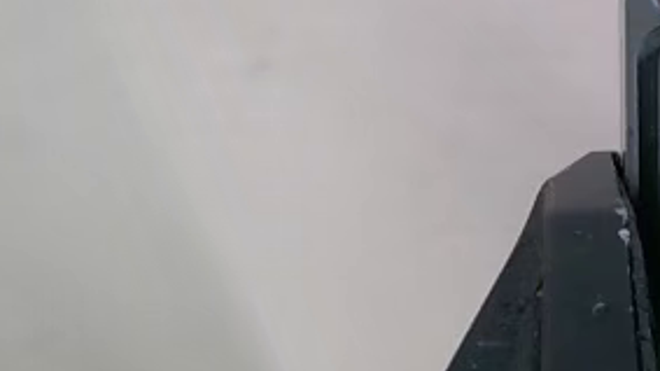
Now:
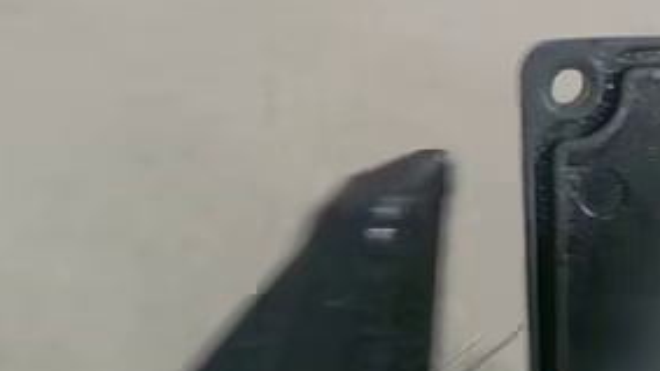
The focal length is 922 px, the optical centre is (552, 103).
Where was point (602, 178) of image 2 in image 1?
moved
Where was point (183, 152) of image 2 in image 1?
[559, 49]
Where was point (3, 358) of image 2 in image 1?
[433, 181]
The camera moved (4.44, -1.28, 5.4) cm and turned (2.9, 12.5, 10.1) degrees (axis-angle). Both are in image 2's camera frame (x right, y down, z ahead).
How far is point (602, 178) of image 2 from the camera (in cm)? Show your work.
Same point in image 1: it moved, so can't triangulate
Estimated depth: about 10.5 cm
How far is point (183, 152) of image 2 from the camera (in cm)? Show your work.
Same point in image 1: (559, 49)
Lens distortion: small
Without the rotation = (559, 49) rotated by (-2.9, -12.5, -10.1) degrees = (350, 113)
Shift in x = 350 - 183 = 167 px
Pixels from centre = 350 - 552 = -202 px
Depth = (focal length * move right - pixels from centre * move ahead) / shift = (922 * 4.44 - (-202) * 5.4) / 167 = (4093.68 - (-1090.8)) / 167 = 5184.48 / 167 = 31.0 cm
